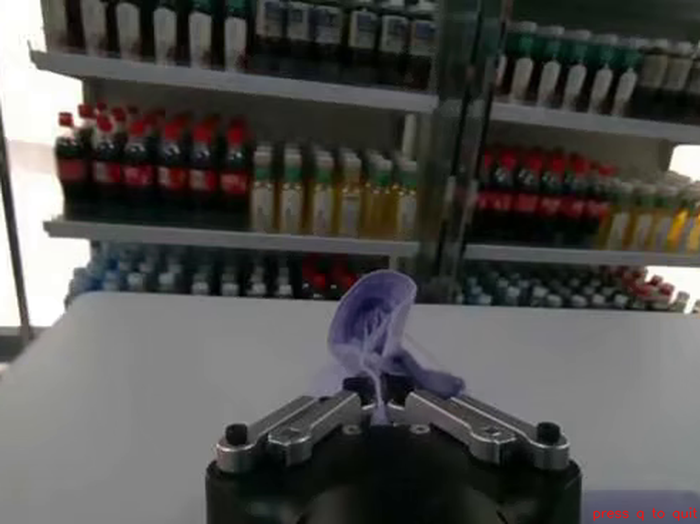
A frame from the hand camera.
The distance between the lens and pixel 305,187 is 47 inches.
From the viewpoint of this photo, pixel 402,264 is 57 inches away.
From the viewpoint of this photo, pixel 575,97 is 49 inches away.
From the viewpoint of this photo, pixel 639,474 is 16 inches away.
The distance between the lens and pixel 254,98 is 54 inches.
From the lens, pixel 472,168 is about 42 inches away.
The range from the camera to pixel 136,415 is 16 inches.
